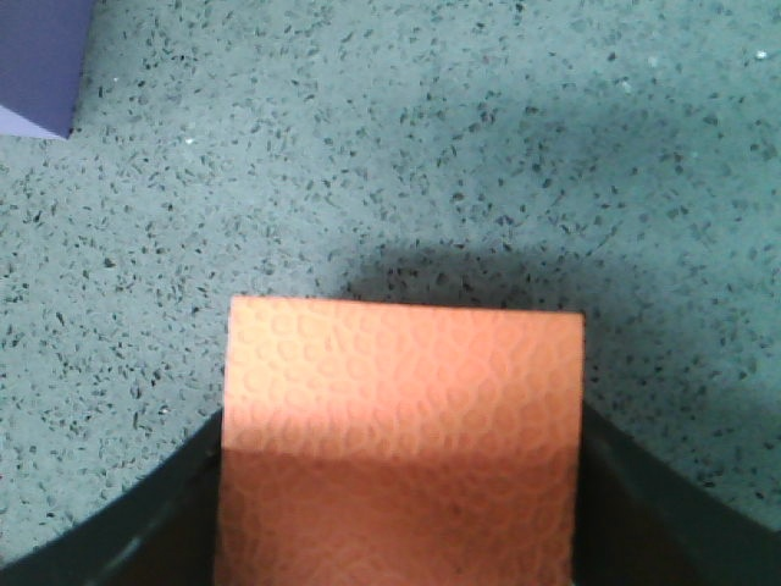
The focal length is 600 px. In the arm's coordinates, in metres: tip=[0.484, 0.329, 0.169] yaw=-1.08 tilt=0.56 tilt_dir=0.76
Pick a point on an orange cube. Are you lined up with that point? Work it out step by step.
Orange cube: at (402, 446)
Going straight down, the gripper lands at: (402, 443)
Offset right in the picture ≈ 0.005 m
Offset up in the picture ≈ 0.002 m
Picture right, in the arm's axes = (cos(yaw), sin(yaw)) = (cos(-1.08), sin(-1.08)) = (0.471, -0.882)
Picture up, in the arm's axes = (-sin(yaw), cos(yaw)) = (0.882, 0.471)
Move = offset right × picture right + offset up × picture up = 0.005 × (0.471, -0.882) + 0.002 × (0.882, 0.471) = (0.004, -0.003) m
New position = tip + move = (0.484, 0.329) + (0.004, -0.003) = (0.488, 0.326) m
Length of the move = √(0.004² + (-0.003)²) = 0.005 m
Lined up (within 0.02 m)? 0.005 < 0.02, so yes
